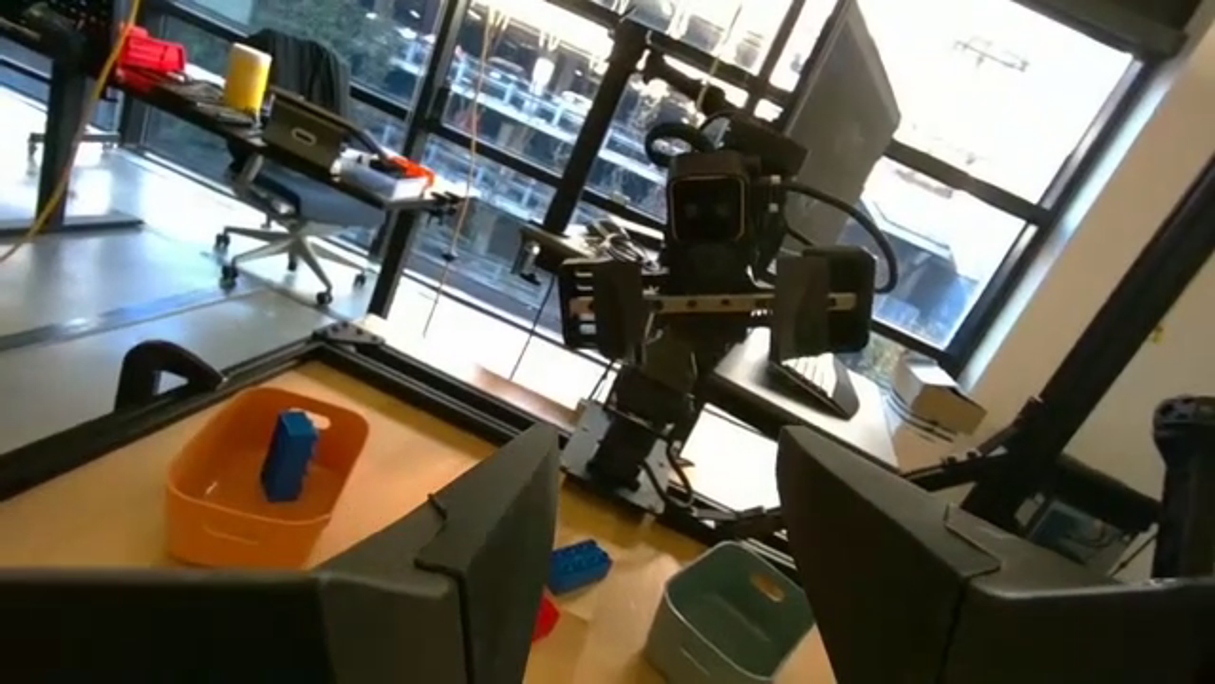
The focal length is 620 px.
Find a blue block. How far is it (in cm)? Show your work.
Pixel: (293, 443)
Edges: (275, 500), (303, 413)
Span in the image = sqrt((303 - 275)^2 + (500 - 413)^2) = 91 px
Physical span ≈ 7.0 cm
Depth = focal length * physical span / span in the image = 620 * 7.0 / 91 = 47.7 cm
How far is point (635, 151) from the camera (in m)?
3.248
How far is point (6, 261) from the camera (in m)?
2.227
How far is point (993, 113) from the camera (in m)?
3.071
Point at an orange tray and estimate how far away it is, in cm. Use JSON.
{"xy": [234, 531], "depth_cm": 38.7}
